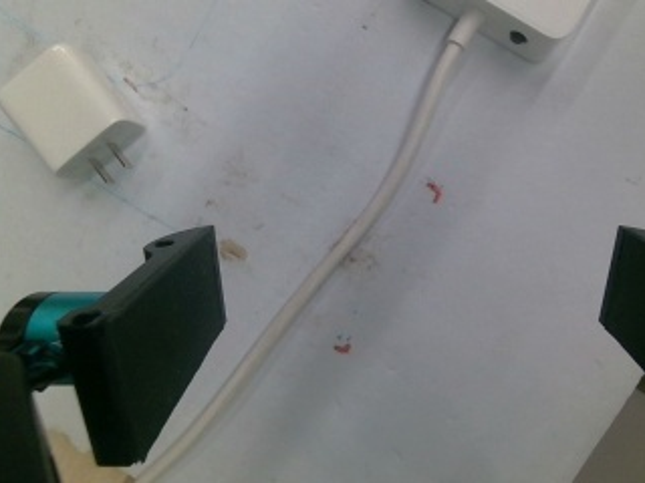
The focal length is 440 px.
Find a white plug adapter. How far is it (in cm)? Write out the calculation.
Pixel: (75, 117)
Edges: (38, 149), (111, 89)
Span in the image = √((111 - 38)² + (149 - 89)²) = 94 px
Physical span ≈ 4.6 cm
Depth = focal length · physical span / span in the image = 440 · 4.6 / 94 = 21.5 cm
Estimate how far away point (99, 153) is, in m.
0.226
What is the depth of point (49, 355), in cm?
7.0
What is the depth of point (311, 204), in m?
0.234
